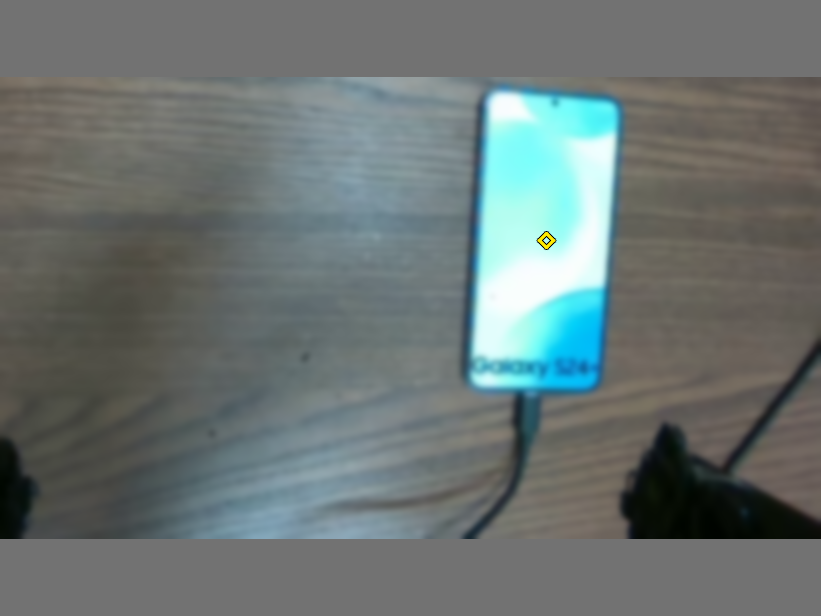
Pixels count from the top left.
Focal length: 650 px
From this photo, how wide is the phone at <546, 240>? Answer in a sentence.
The real width of the phone at <546, 240> is roughly 7.4 centimetres.

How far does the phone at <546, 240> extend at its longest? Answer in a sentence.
Physically, the phone at <546, 240> is about 15.6 centimetres in length.

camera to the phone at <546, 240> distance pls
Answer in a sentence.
In this image, the depth of the phone at <546, 240> is roughly 33.9 centimetres.

